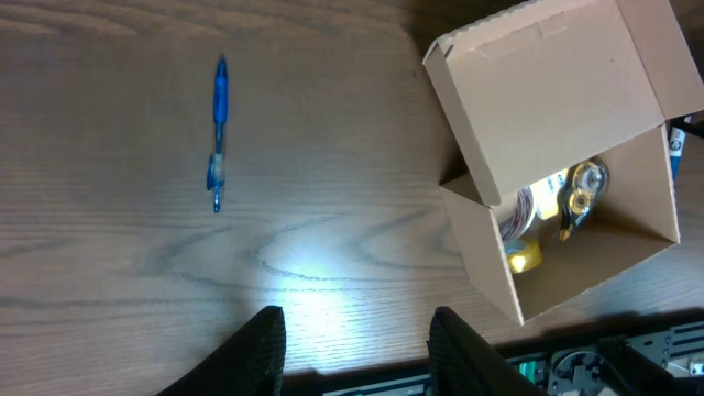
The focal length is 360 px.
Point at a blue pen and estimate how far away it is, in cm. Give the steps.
Pixel: (216, 165)
Opposite edges: (214, 210), (220, 58)
Apparent span = √((220 − 214)² + (210 − 58)²) = 152 px
Physical span ≈ 14.3 cm
Distance = focal length × physical span / apparent span = 360 × 14.3 / 152 = 33.9 cm
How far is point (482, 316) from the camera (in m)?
0.457
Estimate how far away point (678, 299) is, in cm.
52.8
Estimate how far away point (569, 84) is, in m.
0.316
